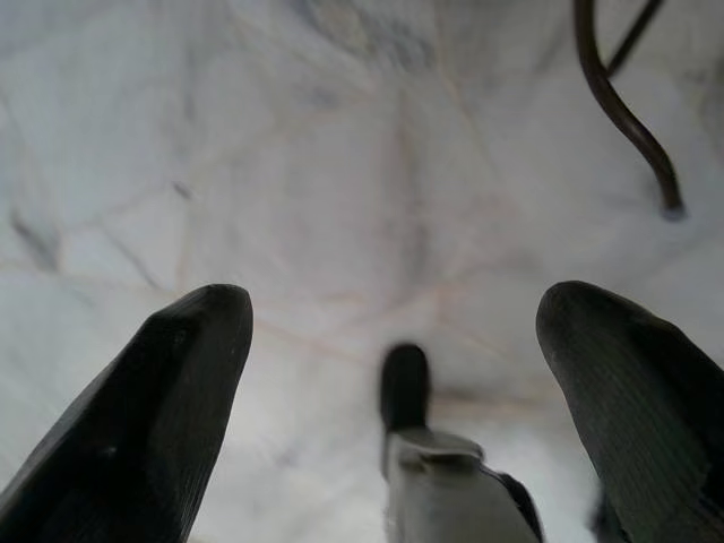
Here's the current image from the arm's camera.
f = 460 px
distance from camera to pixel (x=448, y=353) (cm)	65.9
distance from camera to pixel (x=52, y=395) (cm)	69.7
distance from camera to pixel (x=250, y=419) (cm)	66.7
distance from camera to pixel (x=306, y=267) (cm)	67.9
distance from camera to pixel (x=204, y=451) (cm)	7.7
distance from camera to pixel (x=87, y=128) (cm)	78.9
